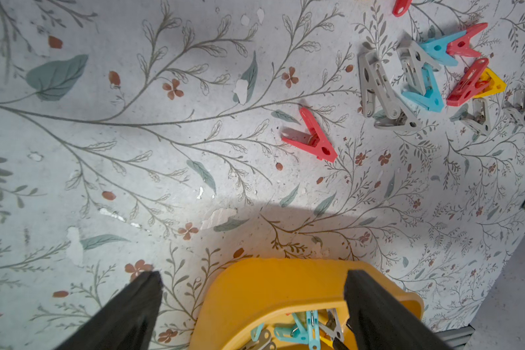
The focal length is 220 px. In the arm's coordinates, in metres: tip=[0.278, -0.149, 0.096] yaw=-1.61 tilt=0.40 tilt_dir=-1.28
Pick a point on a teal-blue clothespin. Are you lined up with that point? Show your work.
Teal-blue clothespin: pixel (436, 47)
Going straight down, the gripper lands at: (216, 187)
Error right in the picture ≈ 0.214 m
Error up in the picture ≈ 0.101 m
Picture right, in the arm's axes = (cos(yaw), sin(yaw)) = (cos(-1.61), sin(-1.61)) = (-0.039, -0.999)
Picture up, in the arm's axes = (-sin(yaw), cos(yaw)) = (0.999, -0.039)
Move = error right × picture right + error up × picture up = 0.214 × (-0.039, -0.999) + 0.101 × (0.999, -0.039) = (0.093, -0.218) m
New position = tip + move = (0.278, -0.149) + (0.093, -0.218) = (0.371, -0.367) m
Length of the move = √(0.093² + (-0.218)²) = 0.237 m
Lined up (within 0.02 m)? 0.237 ≥ 0.02, so no
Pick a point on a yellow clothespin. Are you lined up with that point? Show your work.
Yellow clothespin: pixel (497, 86)
Going straight down, the gripper lands at: (216, 187)
Error right in the picture ≈ 0.339 m
Error up in the picture ≈ 0.065 m
Picture right, in the arm's axes = (cos(yaw), sin(yaw)) = (cos(-1.61), sin(-1.61)) = (-0.039, -0.999)
Picture up, in the arm's axes = (-sin(yaw), cos(yaw)) = (0.999, -0.039)
Move = error right × picture right + error up × picture up = 0.339 × (-0.039, -0.999) + 0.065 × (0.999, -0.039) = (0.052, -0.341) m
New position = tip + move = (0.278, -0.149) + (0.052, -0.341) = (0.330, -0.490) m
Length of the move = √(0.052² + (-0.341)²) = 0.345 m
Lined up (within 0.02 m)? 0.345 ≥ 0.02, so no
